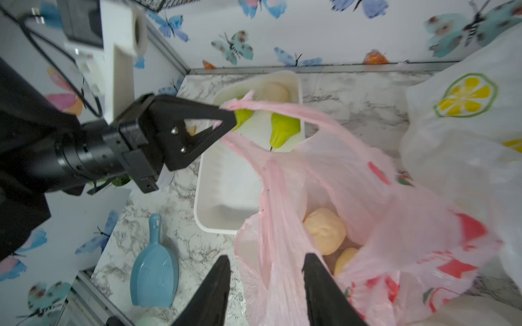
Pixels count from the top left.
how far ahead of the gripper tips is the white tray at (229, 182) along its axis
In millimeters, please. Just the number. 335
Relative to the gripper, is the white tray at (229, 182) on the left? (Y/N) Y
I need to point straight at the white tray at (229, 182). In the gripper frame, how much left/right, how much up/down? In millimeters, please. 88 left, 166 down
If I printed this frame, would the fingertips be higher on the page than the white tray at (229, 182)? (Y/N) N
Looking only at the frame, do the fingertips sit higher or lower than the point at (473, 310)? higher
